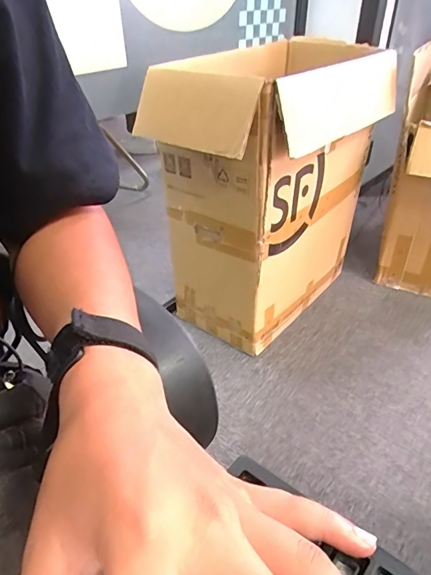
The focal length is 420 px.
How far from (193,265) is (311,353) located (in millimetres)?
418

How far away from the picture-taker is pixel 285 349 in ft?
3.837

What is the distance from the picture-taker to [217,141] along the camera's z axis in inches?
30.04

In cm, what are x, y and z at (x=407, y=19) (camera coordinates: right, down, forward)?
(94.5, -131.5, 205.3)

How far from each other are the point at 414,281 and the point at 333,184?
47.6 centimetres

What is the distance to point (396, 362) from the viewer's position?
3.722 feet

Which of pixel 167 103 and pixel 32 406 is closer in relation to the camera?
pixel 32 406

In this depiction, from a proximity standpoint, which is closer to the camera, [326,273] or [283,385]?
[283,385]

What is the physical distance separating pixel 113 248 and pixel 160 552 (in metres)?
0.239

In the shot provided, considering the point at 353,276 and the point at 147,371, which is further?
the point at 353,276

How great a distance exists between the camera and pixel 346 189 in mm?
1228

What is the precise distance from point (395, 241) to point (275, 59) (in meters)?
0.670

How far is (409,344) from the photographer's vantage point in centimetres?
118.3

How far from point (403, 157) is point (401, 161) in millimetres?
35

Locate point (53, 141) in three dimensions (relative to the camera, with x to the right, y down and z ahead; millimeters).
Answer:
(-111, -100, 286)

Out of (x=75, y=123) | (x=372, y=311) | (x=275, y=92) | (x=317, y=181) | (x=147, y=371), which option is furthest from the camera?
(x=372, y=311)

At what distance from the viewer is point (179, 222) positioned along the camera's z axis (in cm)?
107.4

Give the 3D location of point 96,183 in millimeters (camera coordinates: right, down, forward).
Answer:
(-92, -80, 322)

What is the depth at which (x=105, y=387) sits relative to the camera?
213 mm

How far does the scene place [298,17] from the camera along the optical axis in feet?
4.138

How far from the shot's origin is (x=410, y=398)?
1047 millimetres

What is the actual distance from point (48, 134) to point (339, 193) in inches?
41.56

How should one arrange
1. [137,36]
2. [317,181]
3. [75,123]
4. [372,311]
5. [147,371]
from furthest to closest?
[372,311]
[137,36]
[317,181]
[75,123]
[147,371]
